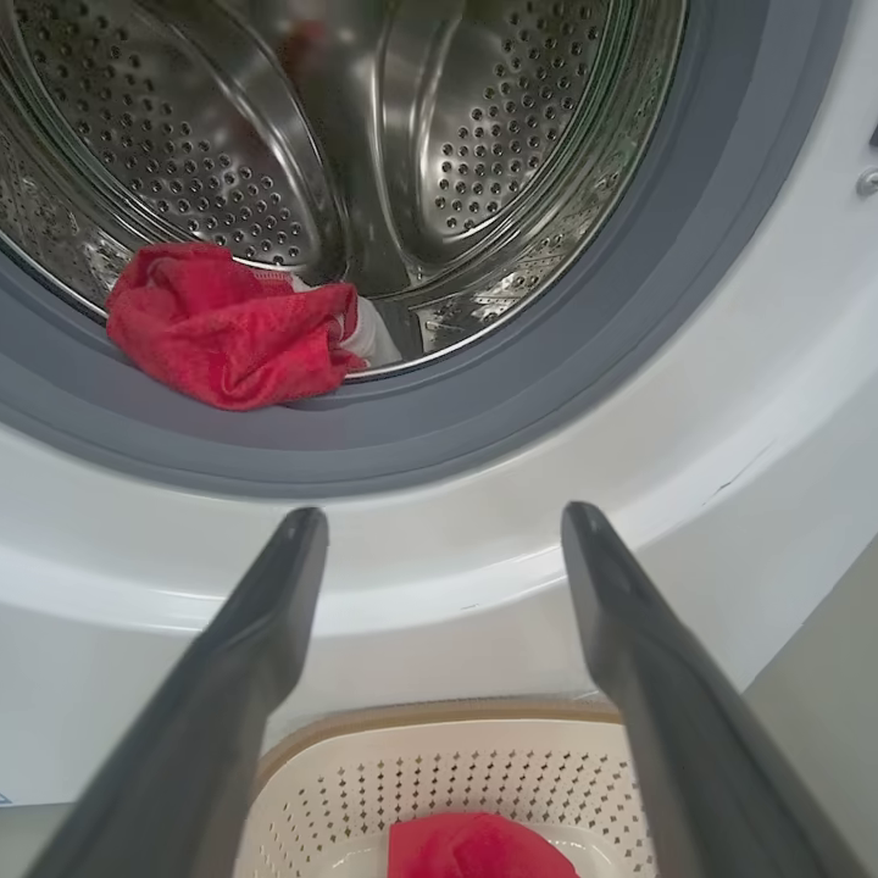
Give an estimate of the overall length of the red clothes at (223, 327).
(1) 1215 millimetres (2) 565 millimetres (3) 122 millimetres (4) 263 millimetres

(3)

